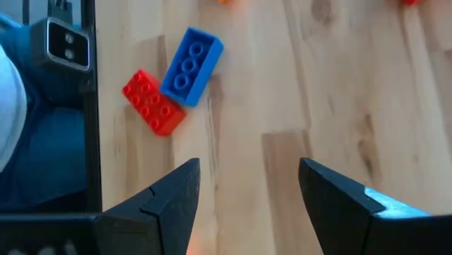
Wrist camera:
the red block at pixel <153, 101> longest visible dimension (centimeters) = 6.3
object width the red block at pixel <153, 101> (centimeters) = 2.9
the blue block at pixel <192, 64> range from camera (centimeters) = 20.7
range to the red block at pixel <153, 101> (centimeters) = 21.2
